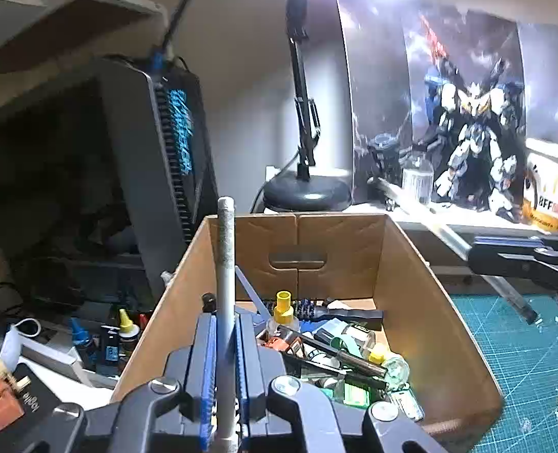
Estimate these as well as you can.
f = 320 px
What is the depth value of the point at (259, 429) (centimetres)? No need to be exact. Somewhere near 7 cm.
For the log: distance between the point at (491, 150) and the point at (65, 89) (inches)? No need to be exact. It comes to 27 in.
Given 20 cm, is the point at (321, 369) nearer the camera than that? no
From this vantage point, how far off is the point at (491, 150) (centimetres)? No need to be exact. 44 cm or so.
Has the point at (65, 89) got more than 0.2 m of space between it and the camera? yes
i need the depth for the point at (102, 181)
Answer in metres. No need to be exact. 0.42 m.
